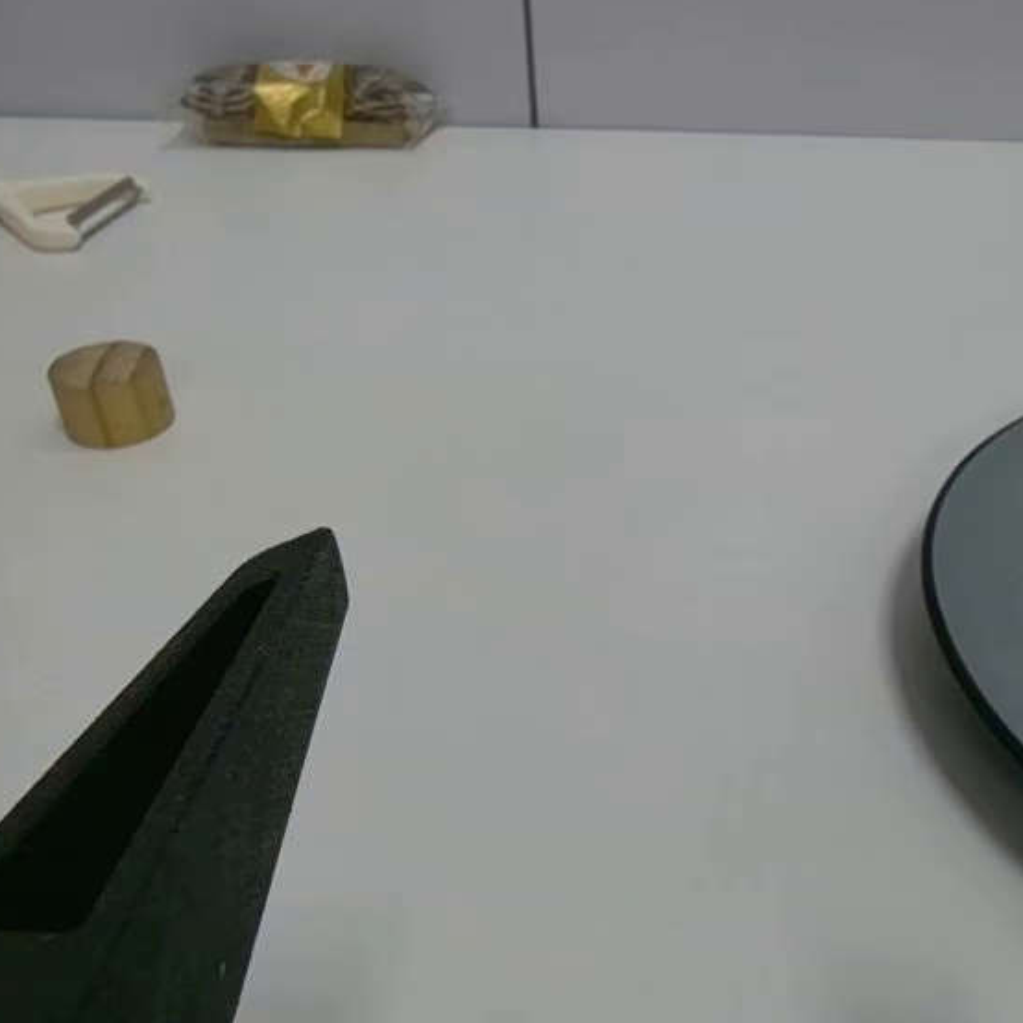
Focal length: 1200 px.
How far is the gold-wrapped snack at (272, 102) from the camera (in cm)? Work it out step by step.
Real size ≈ 12.1 cm
Endpoints: (181, 101), (436, 105)
Apparent size = √((436 − 181)² + (105 − 101)²) = 255 px
Depth = focal length × real size ÷ apparent size = 1200 × 12.1 ÷ 255 = 56.9 cm
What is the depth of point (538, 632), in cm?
29.5
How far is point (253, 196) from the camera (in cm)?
52.9
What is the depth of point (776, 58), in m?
0.584
